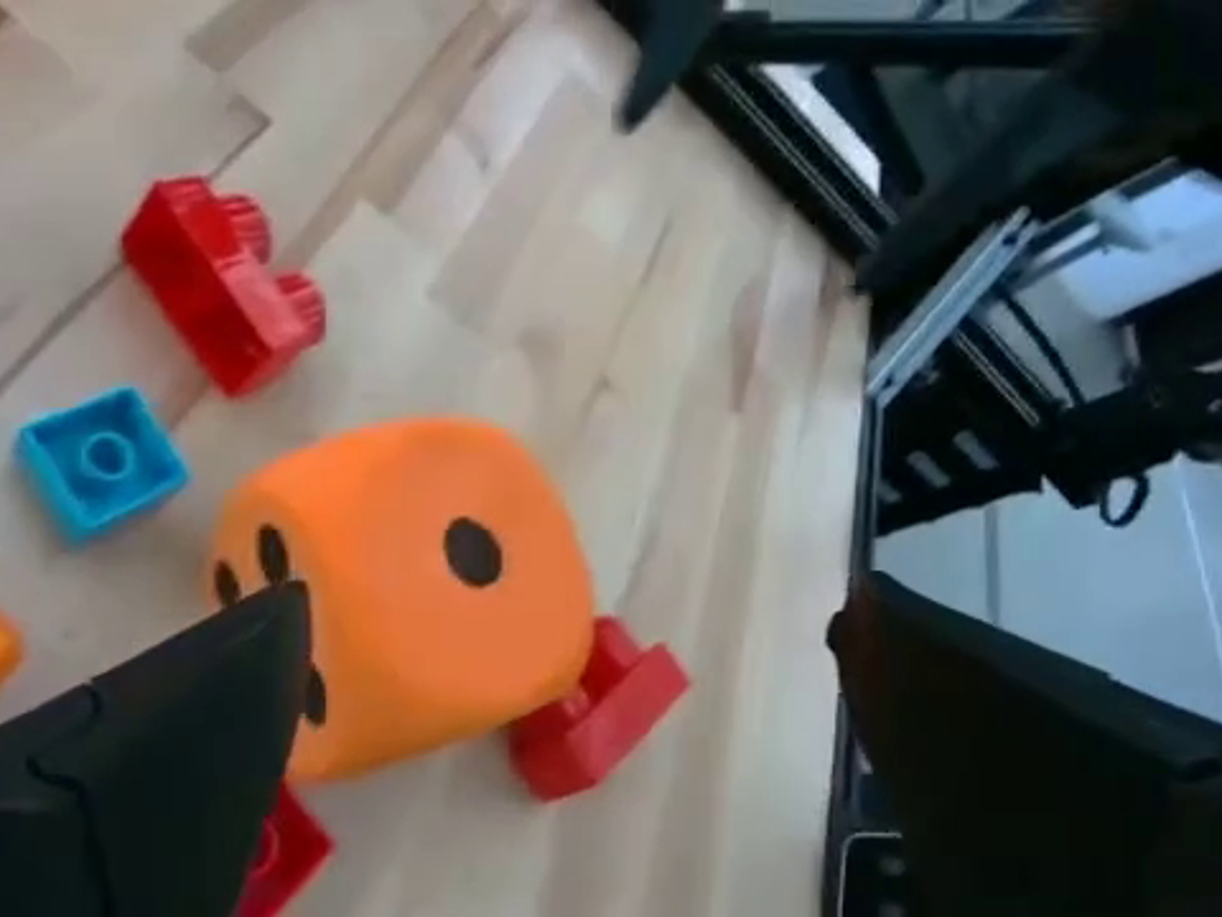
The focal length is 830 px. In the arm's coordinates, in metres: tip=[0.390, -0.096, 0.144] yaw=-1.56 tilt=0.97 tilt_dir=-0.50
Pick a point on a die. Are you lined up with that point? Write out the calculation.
Die: pixel (413, 612)
Going straight down, the gripper lands at: (197, 740)
Error right in the picture ≈ 0.020 m
Error up in the picture ≈ 0.021 m
Picture right, in the arm's axes = (cos(yaw), sin(yaw)) = (cos(-1.56), sin(-1.56)) = (0.011, -1.000)
Picture up, in the arm's axes = (-sin(yaw), cos(yaw)) = (1.000, 0.011)
Move = error right * picture right + error up * picture up = 0.020 * (0.011, -1.000) + 0.021 * (1.000, 0.011) = (0.021, -0.020) m
New position = tip + move = (0.390, -0.096) + (0.021, -0.020) = (0.411, -0.116) m
Distance to move = sqrt(0.021^2 + (-0.020)^2) = 0.029 m
Lined up (within 0.02 m)? 0.029 >= 0.02, so no
